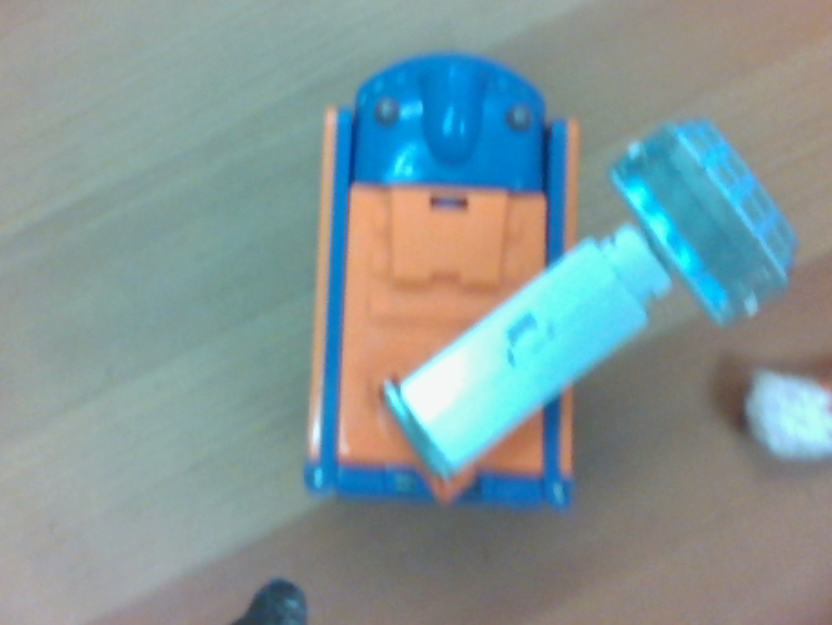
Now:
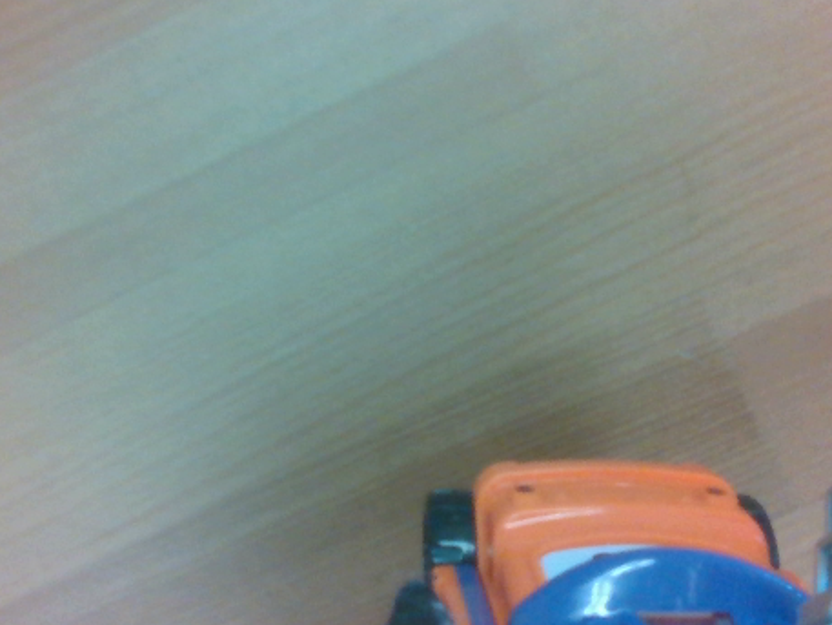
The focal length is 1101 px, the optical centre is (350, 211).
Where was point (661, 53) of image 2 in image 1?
out of view
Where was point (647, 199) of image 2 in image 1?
out of view
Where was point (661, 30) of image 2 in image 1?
out of view
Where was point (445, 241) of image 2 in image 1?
out of view
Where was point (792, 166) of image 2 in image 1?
out of view
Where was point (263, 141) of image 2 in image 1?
out of view
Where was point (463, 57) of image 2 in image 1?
out of view
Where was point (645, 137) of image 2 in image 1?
out of view
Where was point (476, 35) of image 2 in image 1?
out of view
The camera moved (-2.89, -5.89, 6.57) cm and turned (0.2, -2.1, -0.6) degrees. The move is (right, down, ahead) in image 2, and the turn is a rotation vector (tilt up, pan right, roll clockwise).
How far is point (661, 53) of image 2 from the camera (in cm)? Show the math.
Match in image 1: out of view, so can't triangulate
Depth by eye ≈ 20.0 cm
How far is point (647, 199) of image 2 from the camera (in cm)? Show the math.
Match in image 1: out of view, so can't triangulate
Depth by eye ≈ 20.0 cm
